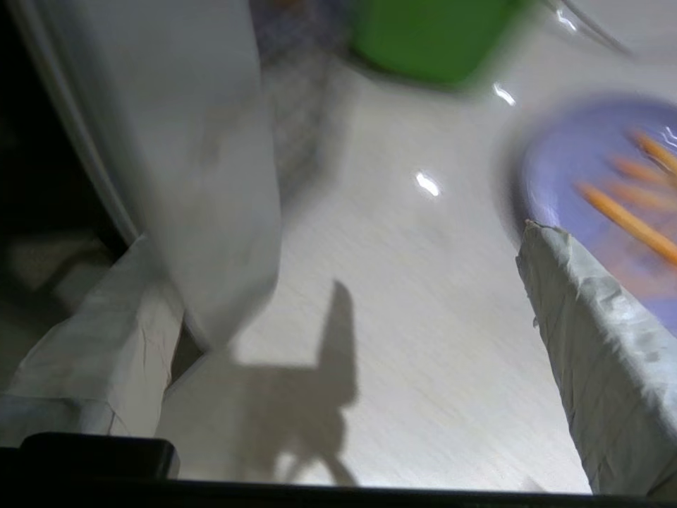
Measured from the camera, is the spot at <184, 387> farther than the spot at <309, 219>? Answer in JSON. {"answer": false}
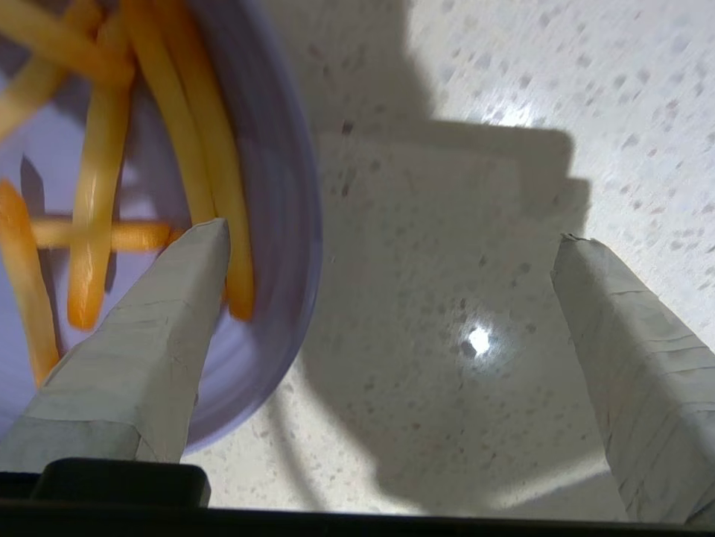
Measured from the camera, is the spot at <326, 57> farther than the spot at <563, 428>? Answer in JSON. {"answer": false}
